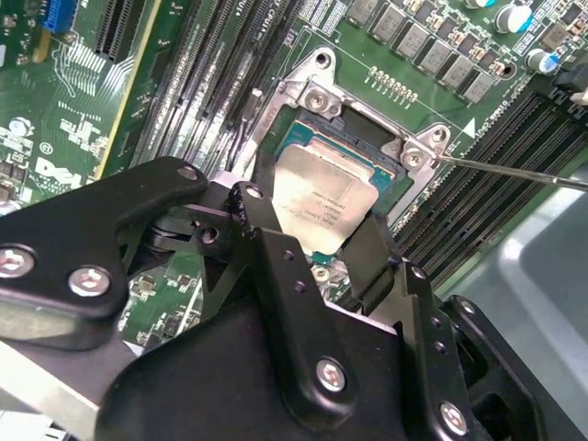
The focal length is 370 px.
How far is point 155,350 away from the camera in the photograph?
6.3 cm

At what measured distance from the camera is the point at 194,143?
0.491 feet

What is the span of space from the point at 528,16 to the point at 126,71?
5.62 inches

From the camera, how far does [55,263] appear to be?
6.2 centimetres

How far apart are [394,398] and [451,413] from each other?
1.1 cm

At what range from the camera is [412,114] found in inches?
5.68

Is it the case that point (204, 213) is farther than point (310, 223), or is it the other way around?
point (310, 223)

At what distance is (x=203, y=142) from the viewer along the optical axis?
0.490ft

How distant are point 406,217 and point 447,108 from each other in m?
0.050

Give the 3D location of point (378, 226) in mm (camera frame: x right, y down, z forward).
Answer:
(34, 3, 146)

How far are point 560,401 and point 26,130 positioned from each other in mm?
227

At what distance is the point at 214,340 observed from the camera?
6.7 centimetres

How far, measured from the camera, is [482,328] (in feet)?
0.355

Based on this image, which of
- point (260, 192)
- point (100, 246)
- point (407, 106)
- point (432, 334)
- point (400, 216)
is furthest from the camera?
point (400, 216)

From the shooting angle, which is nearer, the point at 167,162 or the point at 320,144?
the point at 167,162

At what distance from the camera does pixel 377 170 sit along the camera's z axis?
0.150 metres

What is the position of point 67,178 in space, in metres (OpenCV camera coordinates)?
(-0.100, -0.017, 0.160)

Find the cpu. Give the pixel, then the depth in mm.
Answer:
[326,197], 152 mm
